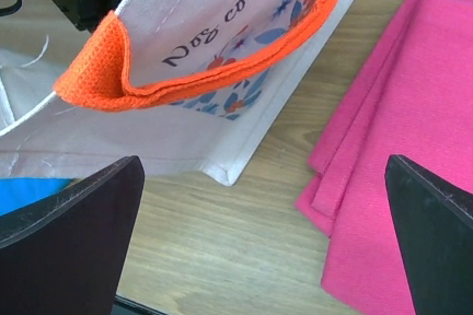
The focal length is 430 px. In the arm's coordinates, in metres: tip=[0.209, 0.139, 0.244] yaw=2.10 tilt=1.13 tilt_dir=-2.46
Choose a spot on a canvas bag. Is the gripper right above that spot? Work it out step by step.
Canvas bag: at (112, 85)
Where the gripper would land: (352, 191)
Gap right in the image: about -0.061 m
Gap up in the image: about 0.034 m
Image right, in the arm's axes = (cos(yaw), sin(yaw)) = (cos(2.10), sin(2.10)) = (-0.505, 0.863)
Image up, in the arm's axes = (-sin(yaw), cos(yaw)) = (-0.863, -0.505)
Move = gap right * image right + gap up * image up = -0.061 * (-0.505, 0.863) + 0.034 * (-0.863, -0.505) = (0.001, -0.070) m
Target = tip + move = (0.209, 0.139) + (0.001, -0.070) = (0.210, 0.069) m
Length of the move = sqrt(0.001^2 + (-0.070)^2) = 0.070 m
Lined up (within 0.02 m)? 0.070 >= 0.02, so no
